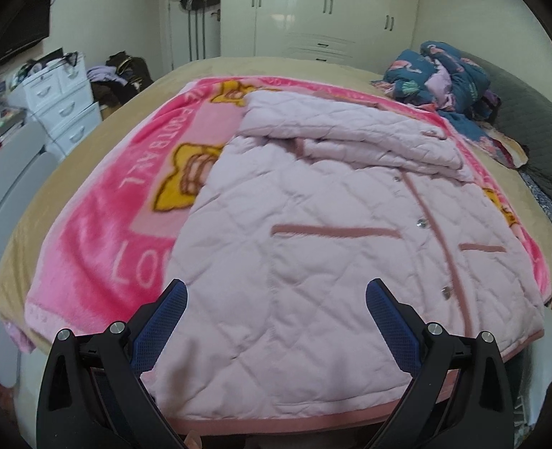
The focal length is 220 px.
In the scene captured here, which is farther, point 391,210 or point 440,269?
point 391,210

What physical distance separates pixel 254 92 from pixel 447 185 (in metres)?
0.429

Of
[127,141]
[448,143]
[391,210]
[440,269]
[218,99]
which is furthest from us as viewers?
[218,99]

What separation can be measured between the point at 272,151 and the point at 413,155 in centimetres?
24.7

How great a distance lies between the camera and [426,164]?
12.77 inches

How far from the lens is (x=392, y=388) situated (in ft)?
0.411

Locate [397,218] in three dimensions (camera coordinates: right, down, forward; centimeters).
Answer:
(14.8, -0.7, 24.0)

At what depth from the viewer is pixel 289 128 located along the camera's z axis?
0.316 meters

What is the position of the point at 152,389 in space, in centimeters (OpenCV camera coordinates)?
(-9.1, 12.2, 10.9)

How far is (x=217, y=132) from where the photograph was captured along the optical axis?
0.404m

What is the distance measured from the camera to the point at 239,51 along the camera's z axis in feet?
6.440

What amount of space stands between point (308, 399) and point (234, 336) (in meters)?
0.076

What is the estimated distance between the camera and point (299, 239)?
20.5cm

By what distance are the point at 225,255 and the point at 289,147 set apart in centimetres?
21.3

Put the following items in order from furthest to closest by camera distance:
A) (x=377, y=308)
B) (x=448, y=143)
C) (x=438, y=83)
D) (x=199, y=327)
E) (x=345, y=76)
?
(x=345, y=76), (x=438, y=83), (x=448, y=143), (x=199, y=327), (x=377, y=308)

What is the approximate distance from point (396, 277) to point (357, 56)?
2936 mm

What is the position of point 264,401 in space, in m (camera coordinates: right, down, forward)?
(-0.009, 0.131, 0.123)

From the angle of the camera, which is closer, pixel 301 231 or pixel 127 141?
pixel 301 231

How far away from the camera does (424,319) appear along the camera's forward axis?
0.157 metres

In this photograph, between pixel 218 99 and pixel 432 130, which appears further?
pixel 218 99

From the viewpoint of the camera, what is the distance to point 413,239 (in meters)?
0.217

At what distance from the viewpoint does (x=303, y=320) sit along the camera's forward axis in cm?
16.0

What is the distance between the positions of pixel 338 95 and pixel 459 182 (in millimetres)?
506
